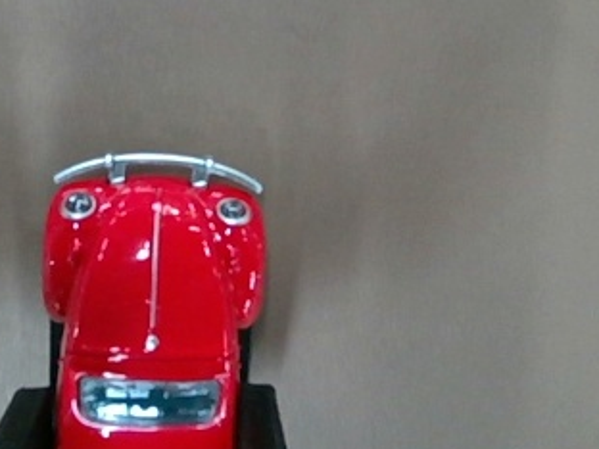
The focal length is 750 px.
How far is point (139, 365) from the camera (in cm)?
13.4
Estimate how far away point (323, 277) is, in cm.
16.6
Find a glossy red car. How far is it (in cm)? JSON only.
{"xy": [154, 248], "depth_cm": 13.7}
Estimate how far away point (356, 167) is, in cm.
16.2
